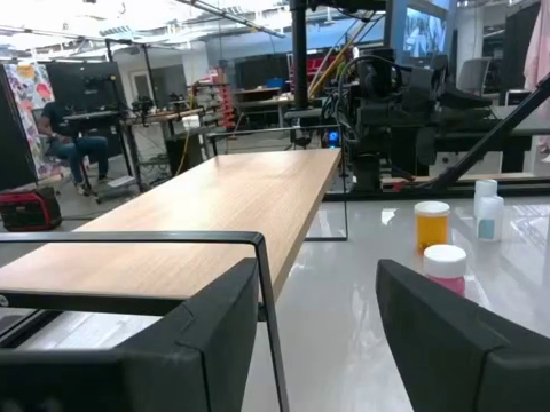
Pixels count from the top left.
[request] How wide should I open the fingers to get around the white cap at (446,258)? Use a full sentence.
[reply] The estimated width of the white cap at (446,258) is 3.7 cm.
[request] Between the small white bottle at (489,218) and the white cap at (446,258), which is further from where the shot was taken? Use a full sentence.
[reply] Of the white cap at (446,258) and the small white bottle at (489,218), the one with the larger depth is the small white bottle.
